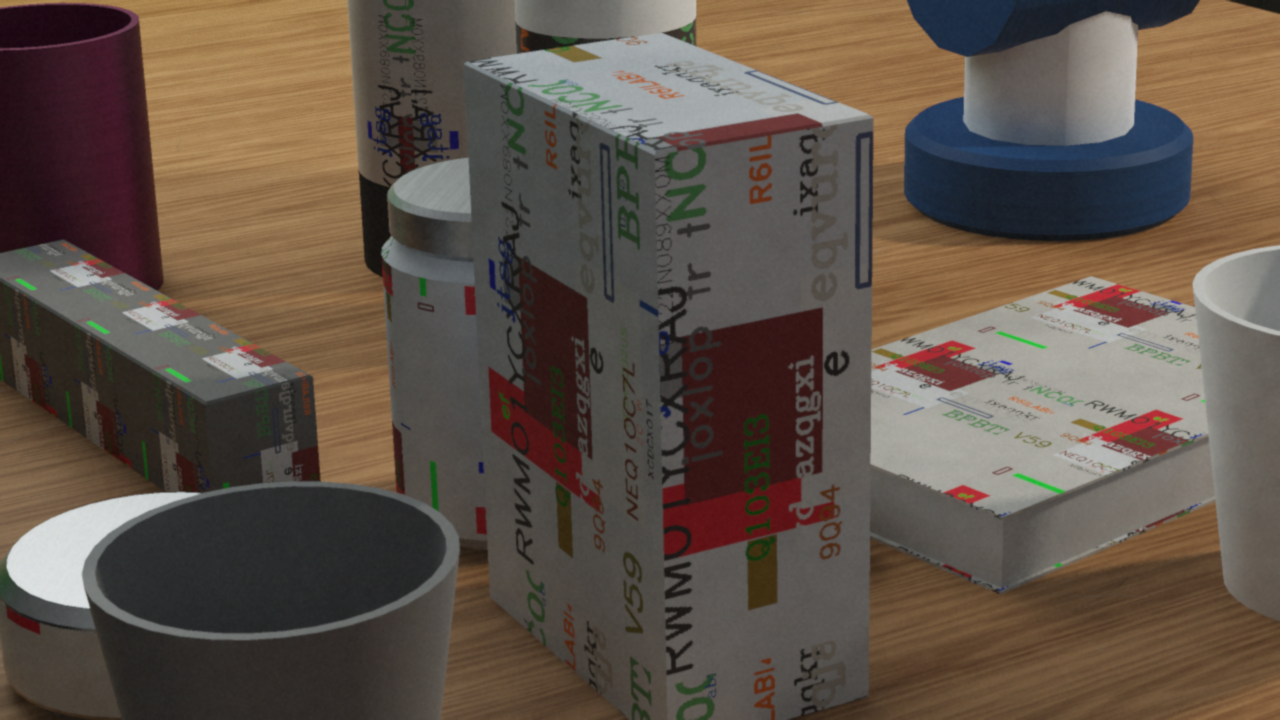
| distance from camera to the box near (151, 376) (centimeters) | 81.4 |
| distance from camera to the book near (1038, 432) (centimeters) | 79.2 |
| distance from camera to pixel (6, 70) (centimeters) | 95.5 |
| distance from camera to pixel (741, 5) (centimeters) | 149.0 |
| distance from camera to pixel (867, 305) (centimeters) | 64.4 |
| distance from camera to pixel (364, 93) (centimeters) | 100.8 |
